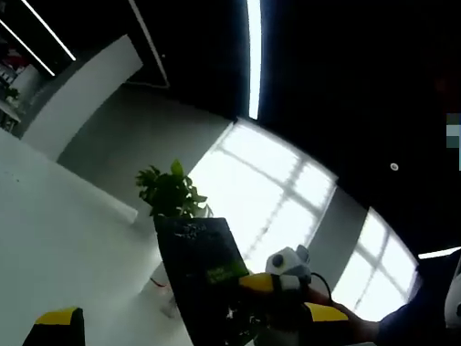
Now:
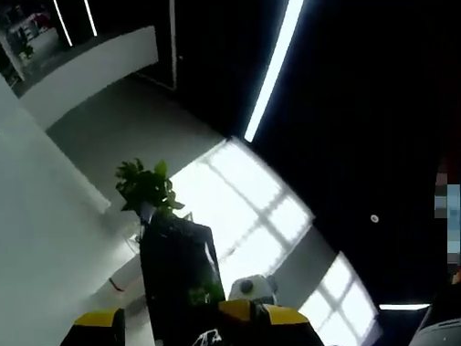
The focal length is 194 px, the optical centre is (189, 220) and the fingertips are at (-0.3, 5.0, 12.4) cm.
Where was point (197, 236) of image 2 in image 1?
[211, 228]
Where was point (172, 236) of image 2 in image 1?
[186, 234]
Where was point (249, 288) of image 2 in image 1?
[280, 261]
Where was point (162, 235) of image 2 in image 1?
[177, 235]
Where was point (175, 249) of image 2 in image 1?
[192, 244]
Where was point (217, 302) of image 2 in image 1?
[238, 278]
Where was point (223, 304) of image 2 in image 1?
[243, 279]
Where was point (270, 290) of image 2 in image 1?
[300, 260]
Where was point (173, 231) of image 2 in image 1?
[187, 229]
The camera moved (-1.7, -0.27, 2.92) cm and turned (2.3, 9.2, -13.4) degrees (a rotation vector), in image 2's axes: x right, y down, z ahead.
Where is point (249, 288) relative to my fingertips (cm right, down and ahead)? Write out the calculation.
Match in image 1: (280, 261)
Lens distortion: too large to triangulate
Estimated depth ≈ 28.5 cm
Right of the camera ≈ 9.6 cm
Down from the camera ≈ 10.7 cm
Offset = (right, down, depth) - fingertips = (9.6, 10.7, 28.5) - (-0.3, 5.0, 12.4) = (9.9, 5.7, 16.1) cm
If I closed now, would that point be between the fingertips? no
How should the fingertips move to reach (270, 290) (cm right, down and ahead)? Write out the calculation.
Match in image 1: (300, 260)
Lens distortion: too large to triangulate
Estimated depth ≈ 27.2 cm
Right of the camera ≈ 12.8 cm
Down from the camera ≈ 11.0 cm
Offset = (right, down, depth) - fingertips = (12.8, 11.0, 27.2) - (-0.3, 5.0, 12.4) = (13.1, 6.0, 14.8) cm
If I closed now, would that point be between the fingertips? no
